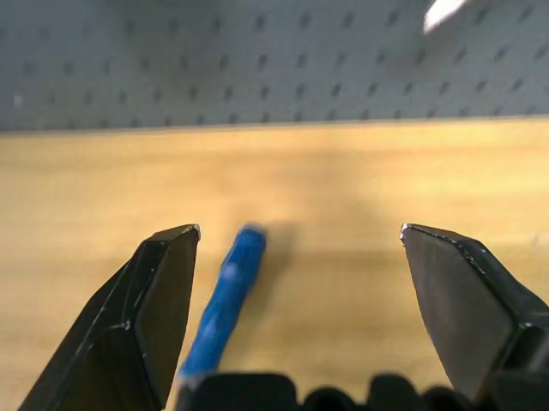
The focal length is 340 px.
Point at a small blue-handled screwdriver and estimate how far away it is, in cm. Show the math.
Position in the image: (225, 300)
Endpoints: (194, 375), (257, 228)
Span in the image = √((257 - 194)² + (375 - 228)²) = 160 px
Physical span ≈ 8.6 cm
Depth = focal length × physical span / span in the image = 340 × 8.6 / 160 = 18.3 cm
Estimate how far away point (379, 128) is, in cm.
26.1
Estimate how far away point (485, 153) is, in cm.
24.6
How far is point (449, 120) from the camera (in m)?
0.254
